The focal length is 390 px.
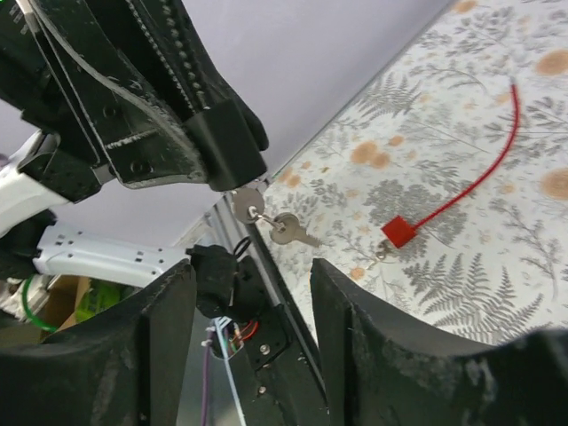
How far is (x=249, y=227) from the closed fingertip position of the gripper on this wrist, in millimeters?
584

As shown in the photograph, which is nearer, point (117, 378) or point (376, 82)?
point (117, 378)

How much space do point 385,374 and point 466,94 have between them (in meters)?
0.60

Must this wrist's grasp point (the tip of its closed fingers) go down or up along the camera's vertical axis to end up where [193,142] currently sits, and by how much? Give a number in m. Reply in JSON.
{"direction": "up", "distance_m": 0.047}

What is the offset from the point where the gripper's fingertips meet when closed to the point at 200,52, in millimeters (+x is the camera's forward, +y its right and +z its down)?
(24, -26, -93)

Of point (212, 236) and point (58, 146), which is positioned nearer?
point (58, 146)

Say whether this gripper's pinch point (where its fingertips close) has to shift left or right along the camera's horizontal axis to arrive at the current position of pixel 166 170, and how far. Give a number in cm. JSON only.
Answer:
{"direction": "left", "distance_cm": 4.3}

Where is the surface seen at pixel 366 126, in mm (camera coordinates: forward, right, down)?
(669, 138, -148)

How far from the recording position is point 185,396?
608 mm

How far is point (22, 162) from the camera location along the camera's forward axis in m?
0.32

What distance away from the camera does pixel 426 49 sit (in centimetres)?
67.1

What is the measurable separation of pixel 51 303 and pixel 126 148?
0.93 m

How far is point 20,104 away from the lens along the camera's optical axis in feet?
0.83

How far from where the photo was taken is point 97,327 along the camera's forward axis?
0.08 m

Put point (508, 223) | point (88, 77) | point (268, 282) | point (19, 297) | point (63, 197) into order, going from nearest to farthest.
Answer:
point (88, 77), point (63, 197), point (508, 223), point (268, 282), point (19, 297)

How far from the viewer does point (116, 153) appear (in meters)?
0.19

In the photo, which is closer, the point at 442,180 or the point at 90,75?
the point at 90,75

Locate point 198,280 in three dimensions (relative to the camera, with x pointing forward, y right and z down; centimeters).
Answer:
(50.2, -11.4, 8.9)

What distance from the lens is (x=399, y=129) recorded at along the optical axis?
616 mm

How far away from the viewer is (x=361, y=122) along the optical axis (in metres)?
0.68

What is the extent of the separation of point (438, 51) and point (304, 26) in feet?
0.77

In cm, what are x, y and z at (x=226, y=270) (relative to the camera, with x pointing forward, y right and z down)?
(52.9, -8.0, 8.0)

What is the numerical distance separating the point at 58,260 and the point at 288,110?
51.2 cm

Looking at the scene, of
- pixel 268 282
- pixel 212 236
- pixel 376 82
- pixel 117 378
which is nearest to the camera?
pixel 117 378

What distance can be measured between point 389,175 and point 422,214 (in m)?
0.09

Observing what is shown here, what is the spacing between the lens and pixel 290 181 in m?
0.72

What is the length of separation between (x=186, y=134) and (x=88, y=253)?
0.41m
